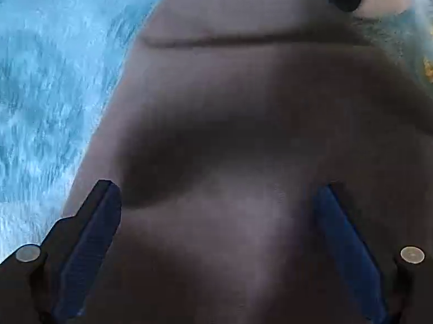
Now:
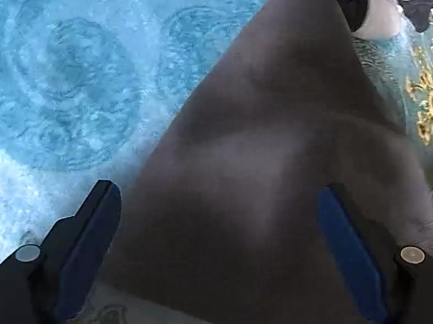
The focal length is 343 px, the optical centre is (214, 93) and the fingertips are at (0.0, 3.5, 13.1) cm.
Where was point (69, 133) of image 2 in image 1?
[5, 161]
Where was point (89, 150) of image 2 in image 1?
[27, 177]
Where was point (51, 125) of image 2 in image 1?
out of view
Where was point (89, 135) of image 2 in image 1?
[27, 161]
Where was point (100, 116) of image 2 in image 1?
[38, 138]
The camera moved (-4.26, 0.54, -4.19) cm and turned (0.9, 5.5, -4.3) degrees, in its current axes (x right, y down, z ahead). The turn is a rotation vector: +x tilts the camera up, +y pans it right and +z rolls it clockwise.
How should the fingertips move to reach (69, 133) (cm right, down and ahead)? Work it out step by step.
Match in image 1: (5, 161)
Lens distortion: too large to triangulate
Depth by eye ≈ 18.5 cm
Right of the camera ≈ -8.4 cm
Down from the camera ≈ 2.3 cm
From the fingertips = (right, down, depth) - fingertips = (-8.4, 2.3, 18.5) - (0.0, 3.5, 13.1) = (-8.4, -1.2, 5.4) cm
Would the fingertips close on that exact spot? no
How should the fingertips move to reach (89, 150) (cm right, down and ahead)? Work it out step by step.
Match in image 1: (27, 177)
Lens distortion: too large to triangulate
Depth by eye ≈ 18.8 cm
Right of the camera ≈ -7.3 cm
Down from the camera ≈ 3.3 cm
From the fingertips = (right, down, depth) - fingertips = (-7.3, 3.3, 18.8) - (0.0, 3.5, 13.1) = (-7.3, -0.2, 5.7) cm
Would the fingertips close on that exact spot? no
